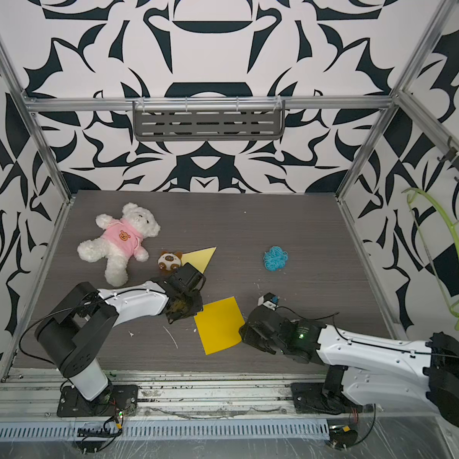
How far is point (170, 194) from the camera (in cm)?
124.9
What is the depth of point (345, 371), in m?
0.657
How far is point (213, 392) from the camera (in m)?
0.768
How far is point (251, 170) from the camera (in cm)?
118.2
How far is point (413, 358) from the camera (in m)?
0.464
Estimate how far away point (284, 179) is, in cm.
122.5
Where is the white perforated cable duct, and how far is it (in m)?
(187, 429), 0.717 m
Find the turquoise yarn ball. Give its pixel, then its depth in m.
(274, 259), 0.999 m
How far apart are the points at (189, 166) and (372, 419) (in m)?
0.959
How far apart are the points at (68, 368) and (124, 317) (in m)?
0.118
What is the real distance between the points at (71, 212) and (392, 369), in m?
1.140
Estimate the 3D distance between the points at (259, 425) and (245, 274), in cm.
43.3
